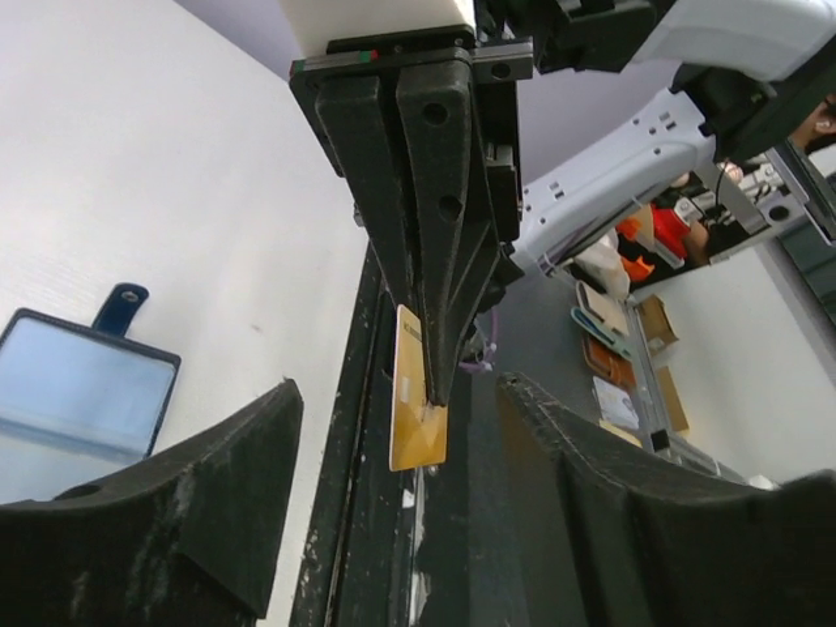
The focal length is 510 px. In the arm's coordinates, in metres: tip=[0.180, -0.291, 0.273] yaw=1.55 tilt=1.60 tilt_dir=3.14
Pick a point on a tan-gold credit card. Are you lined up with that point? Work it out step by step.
Tan-gold credit card: pixel (419, 423)
Going straight down, the gripper lands at: (157, 582)
Error right in the image ≈ 0.033 m
Error up in the image ≈ 0.014 m
Image right, in the arm's axes = (cos(yaw), sin(yaw)) = (cos(1.55), sin(1.55)) = (0.021, 1.000)
Image up, in the arm's axes = (-sin(yaw), cos(yaw)) = (-1.000, 0.021)
Move = error right × image right + error up × image up = 0.033 × (0.021, 1.000) + 0.014 × (-1.000, 0.021) = (-0.013, 0.033) m
Target = tip + move = (0.180, -0.291) + (-0.013, 0.033) = (0.167, -0.258) m
Length of the move = √((-0.013)² + 0.033²) = 0.035 m
Lined up (within 0.02 m)? 0.035 ≥ 0.02, so no
